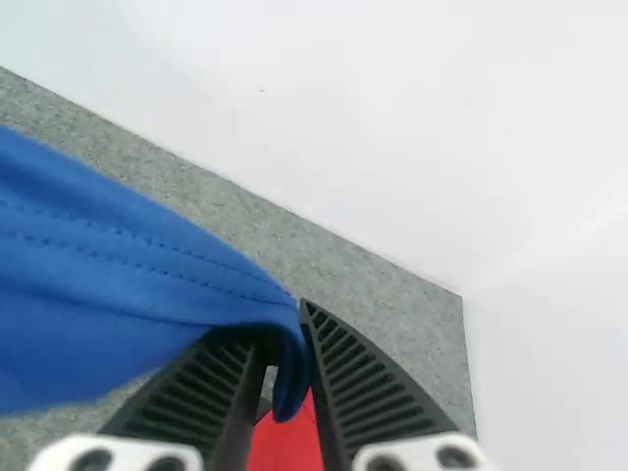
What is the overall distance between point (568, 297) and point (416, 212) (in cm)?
19.8

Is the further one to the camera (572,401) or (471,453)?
(572,401)

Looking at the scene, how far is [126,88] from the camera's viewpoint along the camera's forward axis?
1.526 feet

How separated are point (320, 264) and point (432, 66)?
10.10 inches

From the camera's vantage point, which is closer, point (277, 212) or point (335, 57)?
point (335, 57)

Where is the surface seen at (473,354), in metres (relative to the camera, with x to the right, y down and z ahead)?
(0.219, 0.166, 0.601)

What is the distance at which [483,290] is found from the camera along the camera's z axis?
24.75 inches

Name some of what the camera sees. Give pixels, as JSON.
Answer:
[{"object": "red cloth", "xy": [285, 443]}]

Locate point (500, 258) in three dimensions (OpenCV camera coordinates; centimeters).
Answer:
(25.4, 3.6, 59.7)

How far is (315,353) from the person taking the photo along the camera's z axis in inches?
4.18

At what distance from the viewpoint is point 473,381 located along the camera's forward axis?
22.92 inches

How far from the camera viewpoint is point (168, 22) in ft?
1.363

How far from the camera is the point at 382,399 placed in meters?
0.090

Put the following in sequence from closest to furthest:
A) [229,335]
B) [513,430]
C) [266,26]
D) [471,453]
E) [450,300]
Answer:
[471,453]
[229,335]
[266,26]
[513,430]
[450,300]

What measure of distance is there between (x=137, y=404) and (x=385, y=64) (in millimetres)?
398

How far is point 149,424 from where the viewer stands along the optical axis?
0.269 feet

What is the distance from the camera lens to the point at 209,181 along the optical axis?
52.1 cm

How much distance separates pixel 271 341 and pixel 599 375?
0.460 meters
